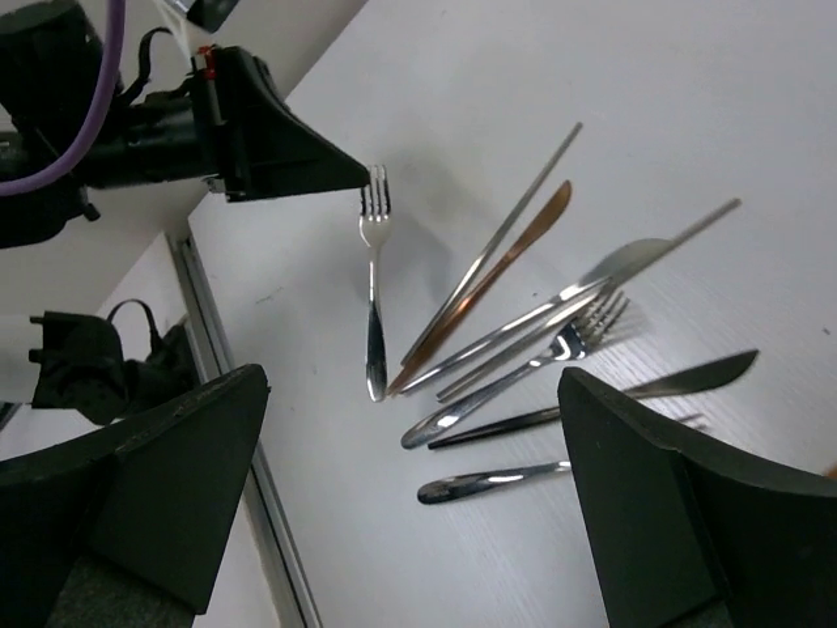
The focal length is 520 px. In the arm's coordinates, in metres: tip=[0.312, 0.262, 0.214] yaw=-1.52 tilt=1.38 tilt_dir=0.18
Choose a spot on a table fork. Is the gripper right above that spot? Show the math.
Table fork: at (375, 225)
Going straight down, the gripper lands at: (605, 473)
Gap right in the picture ≈ -0.114 m
Gap up in the picture ≈ 0.168 m
Picture right, in the arm's axes = (cos(yaw), sin(yaw)) = (cos(-1.52), sin(-1.52)) = (0.051, -0.999)
Picture up, in the arm's axes = (-sin(yaw), cos(yaw)) = (0.999, 0.051)
Move = gap right × picture right + gap up × picture up = -0.114 × (0.051, -0.999) + 0.168 × (0.999, 0.051) = (0.162, 0.122) m
New position = tip + move = (0.312, 0.262) + (0.162, 0.122) = (0.474, 0.384) m
Distance to move = √(0.162² + 0.122²) = 0.203 m
Lined up (within 0.02 m)? 0.203 ≥ 0.02, so no
